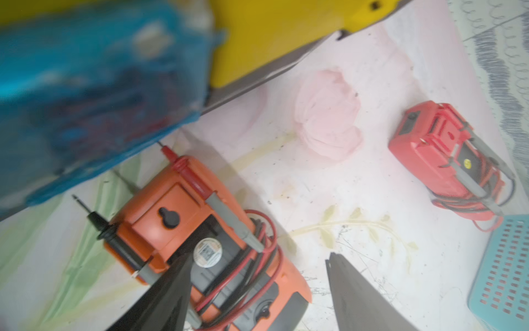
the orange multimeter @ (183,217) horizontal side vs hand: Left
